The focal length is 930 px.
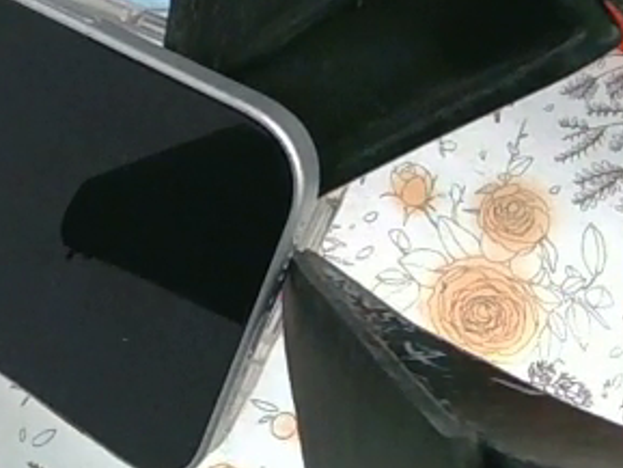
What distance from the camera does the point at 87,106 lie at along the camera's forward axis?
0.474ft

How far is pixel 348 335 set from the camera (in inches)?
4.24

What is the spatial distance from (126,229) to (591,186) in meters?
0.275

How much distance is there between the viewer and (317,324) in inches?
4.79

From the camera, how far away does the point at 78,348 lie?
163 millimetres

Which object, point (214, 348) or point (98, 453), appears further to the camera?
point (98, 453)

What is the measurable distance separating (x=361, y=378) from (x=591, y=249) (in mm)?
294

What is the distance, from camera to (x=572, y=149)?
39.5 centimetres

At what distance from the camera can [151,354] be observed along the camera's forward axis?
0.157 m

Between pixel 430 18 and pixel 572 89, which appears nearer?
pixel 430 18

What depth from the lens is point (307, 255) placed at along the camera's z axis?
0.140 meters

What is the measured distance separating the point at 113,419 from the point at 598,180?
0.893 feet

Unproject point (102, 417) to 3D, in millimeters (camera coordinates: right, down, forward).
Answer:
(-38, 33, 167)

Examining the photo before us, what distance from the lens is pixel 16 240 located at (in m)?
0.159

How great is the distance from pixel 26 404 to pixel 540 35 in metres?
0.271

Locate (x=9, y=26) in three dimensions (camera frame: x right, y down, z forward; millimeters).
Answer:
(-49, -34, 144)

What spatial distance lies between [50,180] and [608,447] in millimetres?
103

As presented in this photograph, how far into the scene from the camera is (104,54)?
141mm

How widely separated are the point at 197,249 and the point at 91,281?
23mm

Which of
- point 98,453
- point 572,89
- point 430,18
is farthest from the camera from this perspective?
point 572,89

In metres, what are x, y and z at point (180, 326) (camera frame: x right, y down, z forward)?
(-0.022, 0.015, 0.153)

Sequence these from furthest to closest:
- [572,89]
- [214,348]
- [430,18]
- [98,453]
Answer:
[572,89] → [98,453] → [214,348] → [430,18]
